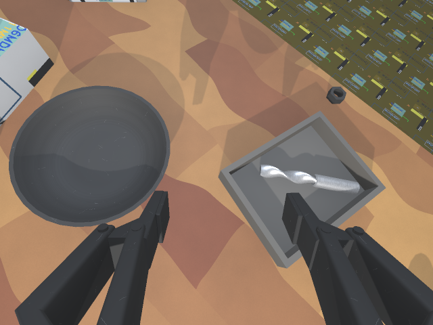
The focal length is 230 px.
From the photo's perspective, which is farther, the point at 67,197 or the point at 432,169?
the point at 432,169

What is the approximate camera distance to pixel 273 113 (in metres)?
0.238

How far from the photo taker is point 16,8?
24.7 cm

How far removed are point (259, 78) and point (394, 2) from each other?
1995 millimetres

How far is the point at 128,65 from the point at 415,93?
163.9 cm

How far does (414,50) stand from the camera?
142.2 centimetres

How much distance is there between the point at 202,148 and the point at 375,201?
0.169m

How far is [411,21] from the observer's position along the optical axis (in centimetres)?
150.9

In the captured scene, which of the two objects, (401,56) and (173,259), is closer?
(173,259)

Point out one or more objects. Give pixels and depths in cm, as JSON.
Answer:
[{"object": "bowl", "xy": [89, 155], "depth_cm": 19.9}, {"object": "nut", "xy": [337, 92], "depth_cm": 25.2}, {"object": "tray", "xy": [300, 155], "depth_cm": 22.2}]

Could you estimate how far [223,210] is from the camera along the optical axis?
20.0 centimetres

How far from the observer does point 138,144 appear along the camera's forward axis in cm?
20.7

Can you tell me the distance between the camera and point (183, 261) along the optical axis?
0.183m

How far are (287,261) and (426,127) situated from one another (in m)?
1.522

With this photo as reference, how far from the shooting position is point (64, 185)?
0.188 meters

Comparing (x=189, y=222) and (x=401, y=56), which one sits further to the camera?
(x=401, y=56)

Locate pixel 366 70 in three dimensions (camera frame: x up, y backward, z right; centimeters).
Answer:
(52.7, -132.5, 85.6)

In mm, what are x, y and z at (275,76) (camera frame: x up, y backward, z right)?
(95, -255, 64)
